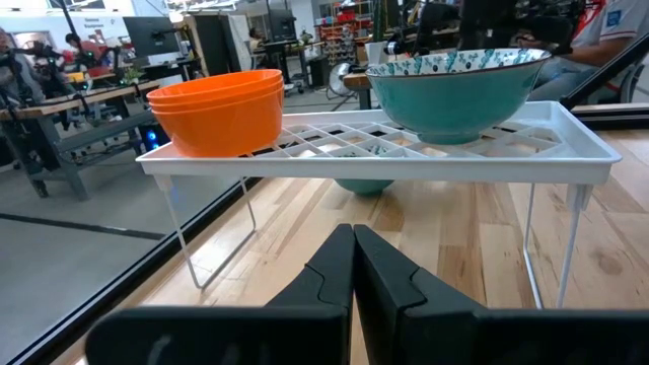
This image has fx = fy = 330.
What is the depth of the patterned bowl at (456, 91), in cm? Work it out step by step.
True size ≈ 9.8 cm
Edge pixels: (380, 106), (531, 89)
Size in pixels = √((531 - 380)² + (106 - 89)²) = 152 px
Depth = focal length × true size / size in pixels = 330 × 9.8 / 152 = 21.3 cm
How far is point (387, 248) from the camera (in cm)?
8.5
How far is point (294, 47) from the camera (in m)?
4.720
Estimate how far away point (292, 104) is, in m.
4.340
